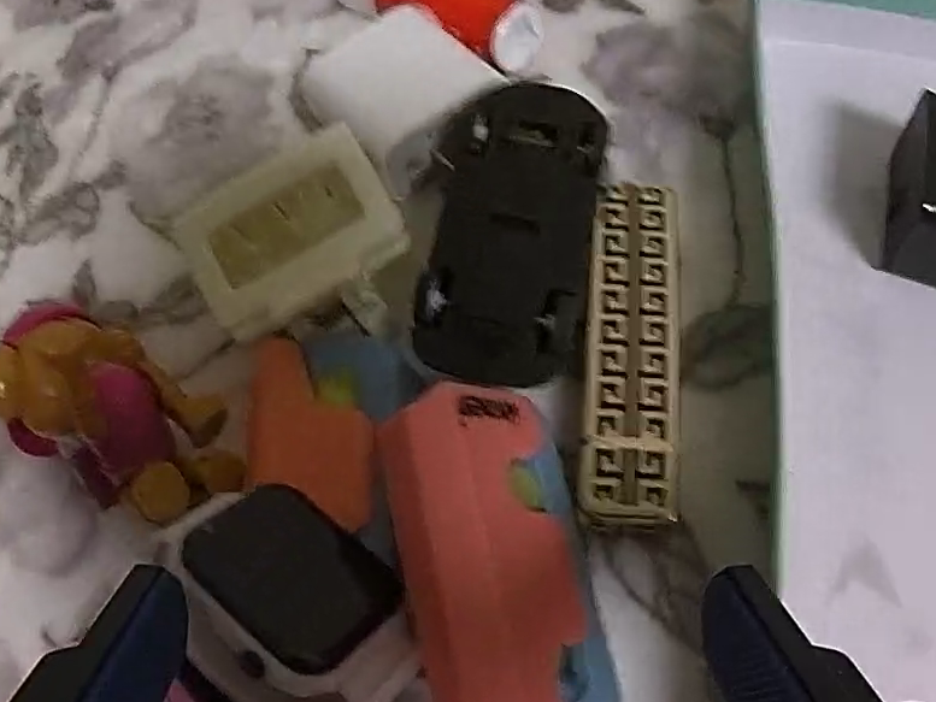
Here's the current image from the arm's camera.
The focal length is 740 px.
A person stands across from the camera looking straight at it. To that person, is the black toy car on the left or right side of the cream block located at (x=287, y=230)? Return JSON. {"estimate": "left"}
To tow the cream block located at (x=287, y=230) toward the nearer side edge of the picture, do you pull it right? Return JSON. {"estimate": "no"}
To find the pink-strapped smartwatch in a copy of this photo rotated 180 degrees, should you look on the right or left? Return JSON. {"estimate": "right"}
Which side of centre, right or left, is the only one the beige patterned clip is absent from? Return JSON. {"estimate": "left"}
Does moving the pink-strapped smartwatch to the image centre require increasing its x-coordinate? Return JSON. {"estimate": "yes"}
